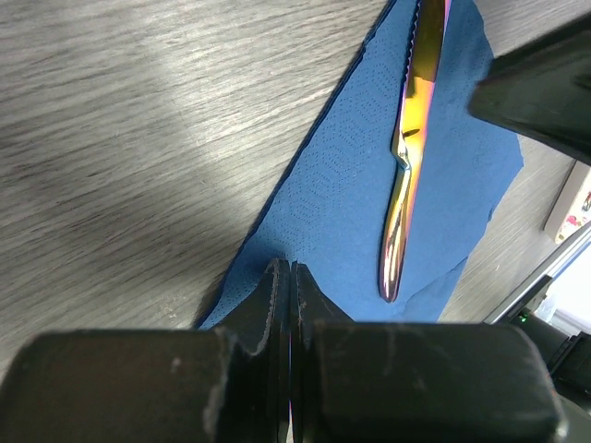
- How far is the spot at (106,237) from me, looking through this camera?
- About 10.2 cm.
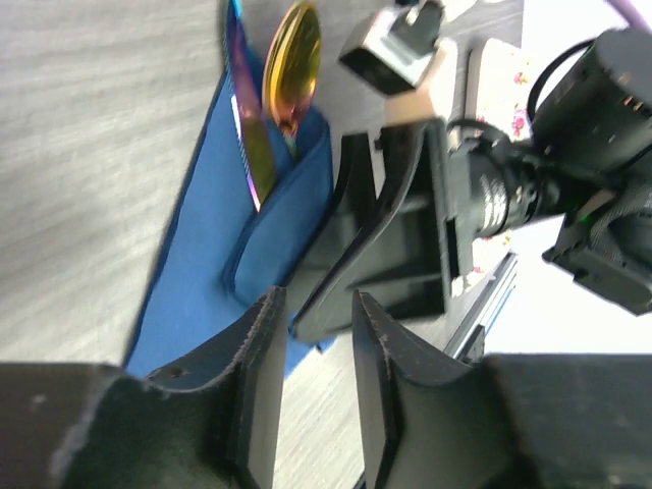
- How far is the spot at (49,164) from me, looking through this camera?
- About 14.4 cm.
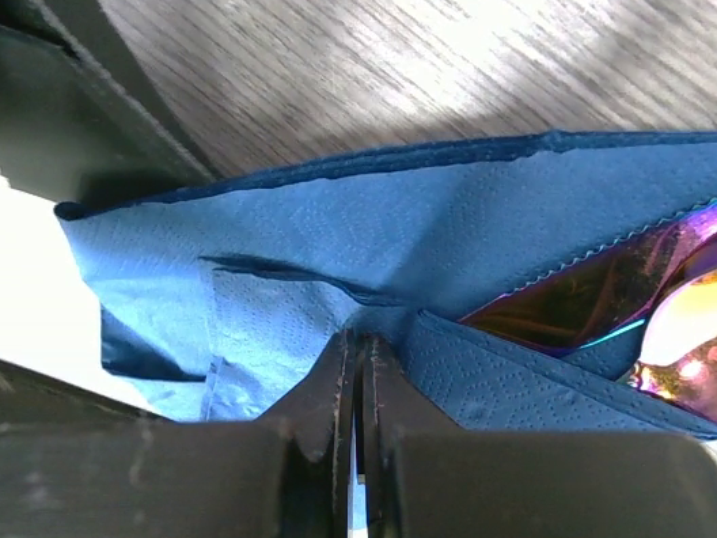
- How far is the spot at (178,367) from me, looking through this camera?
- About 18.2 cm.
